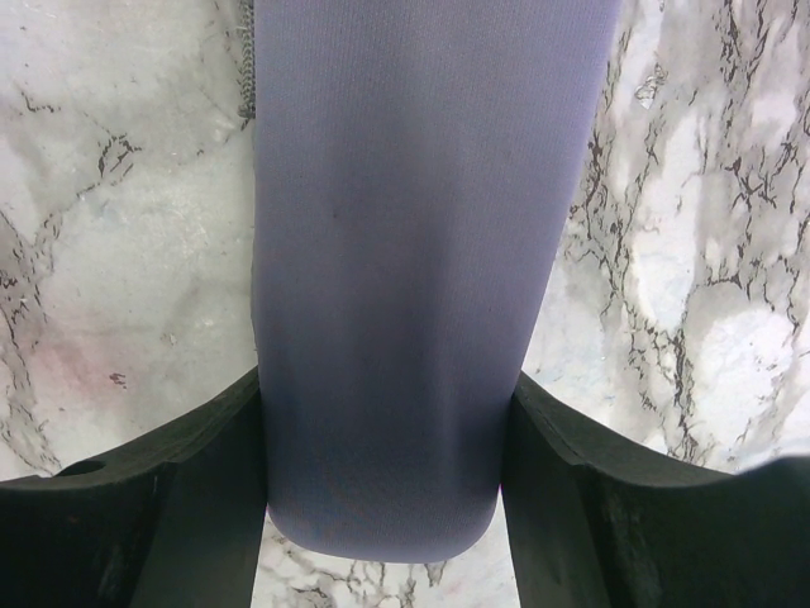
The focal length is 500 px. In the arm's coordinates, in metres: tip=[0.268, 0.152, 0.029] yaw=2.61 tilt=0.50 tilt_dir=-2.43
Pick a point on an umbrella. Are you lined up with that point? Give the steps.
Umbrella: pixel (405, 253)
Going straight down, the gripper lands at: (388, 372)
Offset right in the image ≈ -0.001 m
Offset up in the image ≈ 0.048 m
Image right, in the arm's axes = (cos(yaw), sin(yaw)) = (cos(2.61), sin(2.61)) = (-0.862, 0.507)
Image up, in the arm's axes = (-sin(yaw), cos(yaw)) = (-0.507, -0.862)
Move = offset right × image right + offset up × image up = -0.001 × (-0.862, 0.507) + 0.048 × (-0.507, -0.862) = (-0.023, -0.042) m
Target = tip + move = (0.268, 0.152) + (-0.023, -0.042) = (0.245, 0.110) m
Length of the move = √((-0.023)² + (-0.042)²) = 0.048 m
Lined up (within 0.02 m)? 0.048 ≥ 0.02, so no
